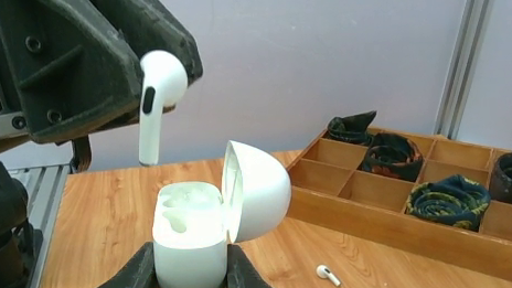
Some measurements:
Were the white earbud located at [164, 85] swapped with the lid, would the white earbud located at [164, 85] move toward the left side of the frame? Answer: No
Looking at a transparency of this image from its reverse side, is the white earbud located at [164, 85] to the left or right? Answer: Right
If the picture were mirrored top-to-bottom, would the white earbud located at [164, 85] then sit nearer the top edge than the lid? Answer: No
